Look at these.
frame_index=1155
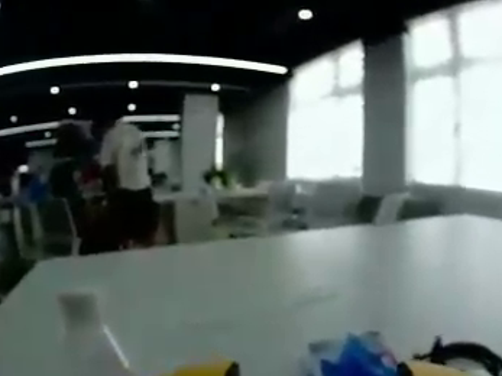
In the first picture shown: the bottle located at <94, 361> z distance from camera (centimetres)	15.7
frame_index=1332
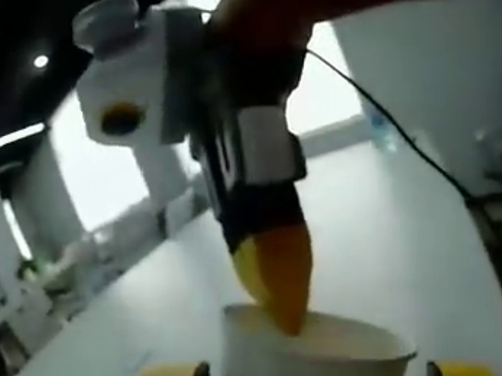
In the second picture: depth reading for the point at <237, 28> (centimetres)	13.0
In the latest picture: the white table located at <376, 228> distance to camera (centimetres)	58.1
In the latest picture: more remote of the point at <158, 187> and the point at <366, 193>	point at <158, 187>
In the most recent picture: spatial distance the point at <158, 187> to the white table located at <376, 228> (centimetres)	293.4
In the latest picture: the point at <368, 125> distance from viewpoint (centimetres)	216.0
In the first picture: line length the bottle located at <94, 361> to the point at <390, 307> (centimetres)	49.5
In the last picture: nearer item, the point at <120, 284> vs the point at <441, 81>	point at <120, 284>
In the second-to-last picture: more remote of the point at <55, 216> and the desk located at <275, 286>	point at <55, 216>
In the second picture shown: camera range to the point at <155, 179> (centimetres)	322.1
